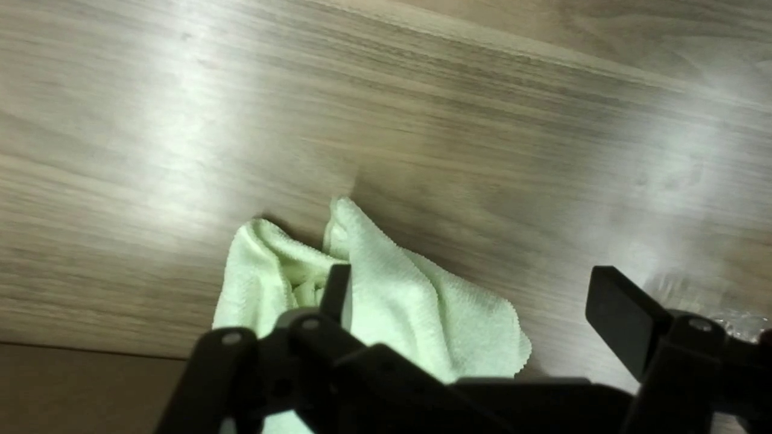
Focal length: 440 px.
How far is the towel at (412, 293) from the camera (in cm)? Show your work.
Real span ≈ 17.6 cm
Edge pixels: (229, 250), (518, 319)
Span in pixels = √((518 - 229)² + (319 - 250)²) = 297 px
Distance = focal length × real span / span in pixels = 440 × 17.6 / 297 = 26.1 cm
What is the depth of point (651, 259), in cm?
31.6
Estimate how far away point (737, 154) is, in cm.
30.2
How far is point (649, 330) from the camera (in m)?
0.125
